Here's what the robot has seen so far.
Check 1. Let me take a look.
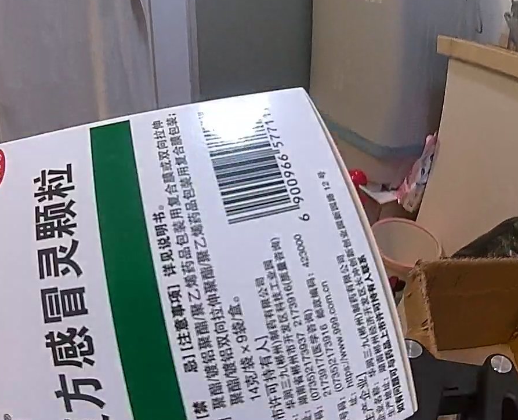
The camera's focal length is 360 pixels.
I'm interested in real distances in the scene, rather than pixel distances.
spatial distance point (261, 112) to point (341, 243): 3.3 centimetres.
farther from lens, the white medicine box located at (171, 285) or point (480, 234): Point (480, 234).
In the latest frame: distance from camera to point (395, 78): 92.1 centimetres.
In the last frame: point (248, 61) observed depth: 122.0 centimetres.
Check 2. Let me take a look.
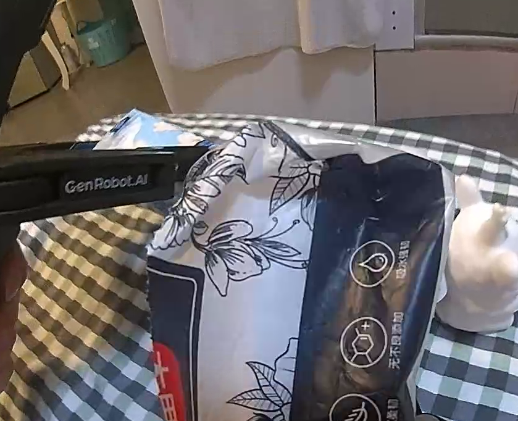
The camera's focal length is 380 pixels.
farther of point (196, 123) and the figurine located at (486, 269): Point (196, 123).
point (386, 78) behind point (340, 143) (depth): 98.8 centimetres.
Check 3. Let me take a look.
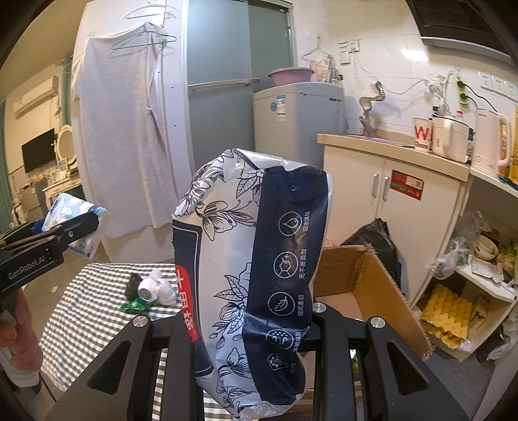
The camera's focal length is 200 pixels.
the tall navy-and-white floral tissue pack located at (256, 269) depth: 6.8 centimetres.
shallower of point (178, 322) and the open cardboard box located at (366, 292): Point (178, 322).
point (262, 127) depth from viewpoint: 118.9 centimetres.
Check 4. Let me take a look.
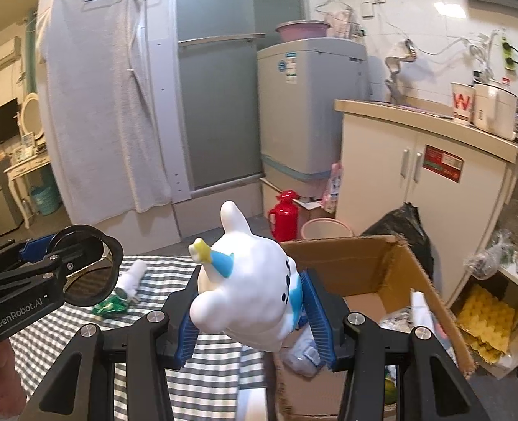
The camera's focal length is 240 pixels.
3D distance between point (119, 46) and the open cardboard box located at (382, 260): 127.9 centimetres.
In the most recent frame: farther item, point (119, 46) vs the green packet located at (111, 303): Point (119, 46).
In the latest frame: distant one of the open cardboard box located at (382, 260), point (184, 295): The open cardboard box located at (382, 260).
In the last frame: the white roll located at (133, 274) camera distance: 41.0 centimetres.
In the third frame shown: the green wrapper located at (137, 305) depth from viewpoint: 35.8 centimetres.
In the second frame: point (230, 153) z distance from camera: 7.3 centimetres.
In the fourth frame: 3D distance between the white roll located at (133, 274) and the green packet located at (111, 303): 7.9 centimetres.
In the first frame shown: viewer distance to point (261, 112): 7.7 centimetres.
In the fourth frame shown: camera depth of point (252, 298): 8.1 centimetres.
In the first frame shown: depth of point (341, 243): 7.1 centimetres.
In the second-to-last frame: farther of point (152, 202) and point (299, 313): Point (152, 202).
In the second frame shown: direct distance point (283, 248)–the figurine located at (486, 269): 10.4 centimetres.
